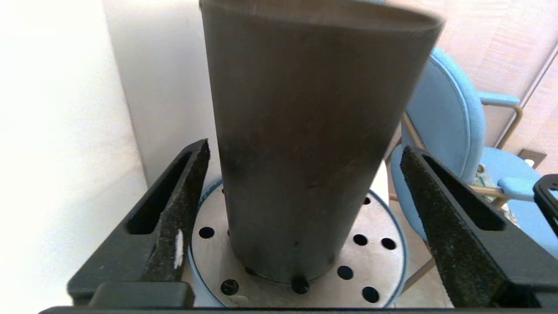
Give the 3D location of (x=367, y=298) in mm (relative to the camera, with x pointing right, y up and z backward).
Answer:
(47, -74, -151)

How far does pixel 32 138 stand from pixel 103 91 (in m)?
0.031

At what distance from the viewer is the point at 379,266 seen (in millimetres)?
163

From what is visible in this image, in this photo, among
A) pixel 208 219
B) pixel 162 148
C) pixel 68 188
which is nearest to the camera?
pixel 68 188

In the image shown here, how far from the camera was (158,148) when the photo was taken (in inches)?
5.77

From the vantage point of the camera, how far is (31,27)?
89 mm

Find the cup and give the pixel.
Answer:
[305,109]

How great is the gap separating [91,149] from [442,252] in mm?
142

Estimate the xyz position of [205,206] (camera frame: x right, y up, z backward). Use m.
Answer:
(-0.050, -0.031, -0.193)

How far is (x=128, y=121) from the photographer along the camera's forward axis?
12.3 centimetres

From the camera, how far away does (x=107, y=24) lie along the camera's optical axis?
0.330ft

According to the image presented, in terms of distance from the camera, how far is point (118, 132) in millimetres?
122

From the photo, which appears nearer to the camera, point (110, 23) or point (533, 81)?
point (110, 23)

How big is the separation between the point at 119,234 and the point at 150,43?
8.0 centimetres

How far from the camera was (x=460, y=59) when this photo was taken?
1.024 metres

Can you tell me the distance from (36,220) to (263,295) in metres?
0.112

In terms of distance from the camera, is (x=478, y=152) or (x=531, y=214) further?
(x=531, y=214)

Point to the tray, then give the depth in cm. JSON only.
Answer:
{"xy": [379, 235], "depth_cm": 18.0}

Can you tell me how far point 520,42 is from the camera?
0.965 metres
